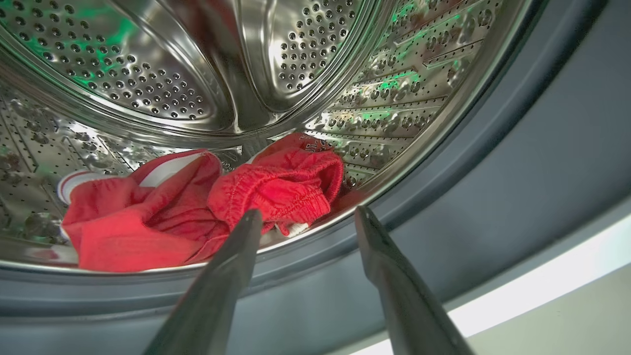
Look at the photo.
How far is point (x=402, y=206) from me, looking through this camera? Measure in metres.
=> about 0.141 metres
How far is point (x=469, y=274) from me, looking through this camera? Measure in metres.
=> about 0.109 metres
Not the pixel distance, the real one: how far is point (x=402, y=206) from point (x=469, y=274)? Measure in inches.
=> about 1.8 inches
